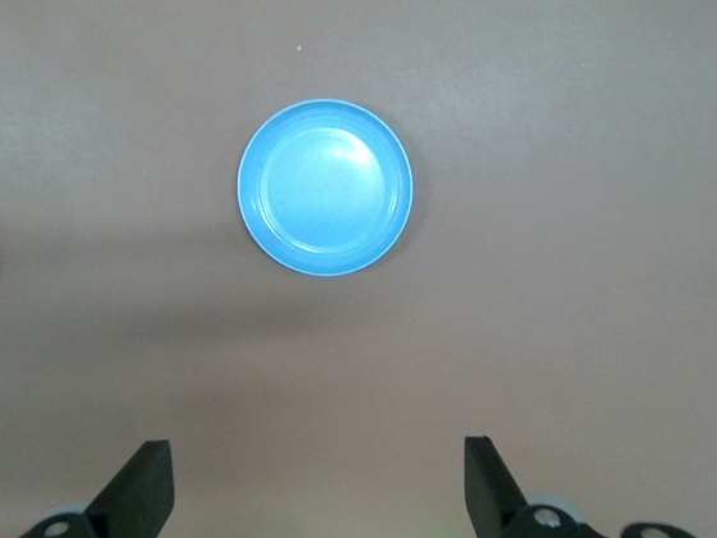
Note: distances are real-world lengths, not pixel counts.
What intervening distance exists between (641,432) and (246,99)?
64.1cm

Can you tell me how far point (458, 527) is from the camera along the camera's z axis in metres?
0.677

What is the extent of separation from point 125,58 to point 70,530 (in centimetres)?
57.3

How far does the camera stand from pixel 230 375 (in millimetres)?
634

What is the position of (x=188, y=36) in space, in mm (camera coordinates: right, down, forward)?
(-189, -259, 544)

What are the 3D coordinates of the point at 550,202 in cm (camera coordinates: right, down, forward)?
(22.3, -7.8, 57.9)

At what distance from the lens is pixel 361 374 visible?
0.630 m

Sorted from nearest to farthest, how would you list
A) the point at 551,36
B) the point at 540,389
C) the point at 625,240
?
the point at 551,36
the point at 625,240
the point at 540,389

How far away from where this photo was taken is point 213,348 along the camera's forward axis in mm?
625

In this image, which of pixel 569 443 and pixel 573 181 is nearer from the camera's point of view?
pixel 573 181

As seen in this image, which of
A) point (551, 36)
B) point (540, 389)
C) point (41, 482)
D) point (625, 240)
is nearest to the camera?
point (551, 36)

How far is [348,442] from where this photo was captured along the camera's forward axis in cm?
65.1

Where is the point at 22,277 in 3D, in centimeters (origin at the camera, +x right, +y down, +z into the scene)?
(-41.9, 1.1, 60.8)

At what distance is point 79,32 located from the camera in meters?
0.545

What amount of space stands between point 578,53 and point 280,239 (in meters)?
0.392

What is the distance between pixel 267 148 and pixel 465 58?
24.1 cm

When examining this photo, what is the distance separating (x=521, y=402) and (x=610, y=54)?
422 millimetres

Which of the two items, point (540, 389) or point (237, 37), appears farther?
point (540, 389)

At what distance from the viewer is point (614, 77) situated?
0.548 metres

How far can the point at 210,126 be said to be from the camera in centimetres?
56.5

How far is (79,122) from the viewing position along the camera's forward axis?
0.566 meters

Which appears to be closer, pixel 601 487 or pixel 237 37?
pixel 237 37

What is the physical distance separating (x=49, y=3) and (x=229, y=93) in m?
0.219
